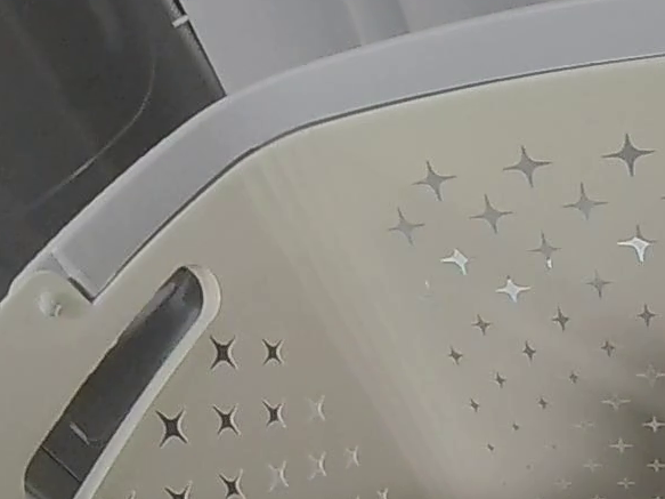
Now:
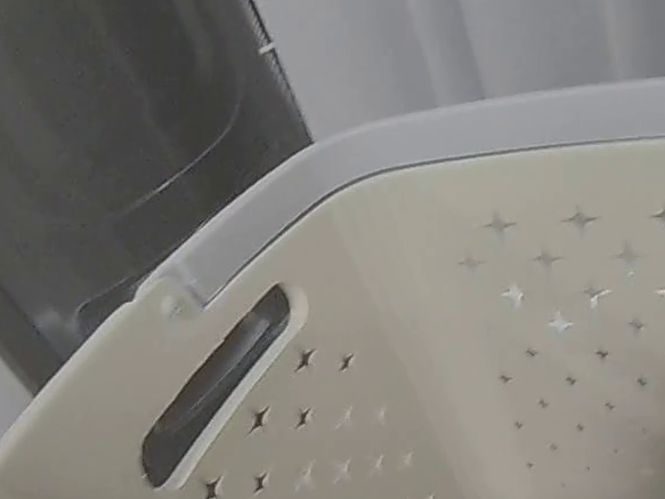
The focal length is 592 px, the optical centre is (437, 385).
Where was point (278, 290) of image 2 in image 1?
[184, 275]
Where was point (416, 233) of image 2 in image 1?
[340, 197]
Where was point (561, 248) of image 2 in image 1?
[506, 201]
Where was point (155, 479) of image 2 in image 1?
out of view
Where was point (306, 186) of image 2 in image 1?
[207, 153]
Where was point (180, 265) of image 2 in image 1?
[60, 254]
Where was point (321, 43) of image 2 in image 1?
[239, 12]
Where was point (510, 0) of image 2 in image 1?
out of view
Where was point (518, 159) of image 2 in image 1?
[448, 101]
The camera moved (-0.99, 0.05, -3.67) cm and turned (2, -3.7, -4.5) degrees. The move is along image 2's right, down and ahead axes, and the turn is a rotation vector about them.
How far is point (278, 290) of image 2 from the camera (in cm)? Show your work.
Match in image 1: (184, 275)
Lens distortion: too large to triangulate
Depth ≈ 27.3 cm
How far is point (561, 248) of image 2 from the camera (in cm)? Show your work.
Match in image 1: (506, 201)
Lens distortion: small
Corrected for the turn = (506, 201) rotated by (-2, 3.7, 4.5) degrees = (558, 229)
Shift in y = 229 − 248 = -19 px
Pixels from centre = 229 − 385 = -156 px
Depth = (focal length × move down − pixels from centre × move ahead) ÷ shift = (592 × 0.05 − (-156) × (-3.67)) ÷ (-19) = (29.6 − 572.52) ÷ (-19) = -542.92 ÷ (-19) = 28.6 cm
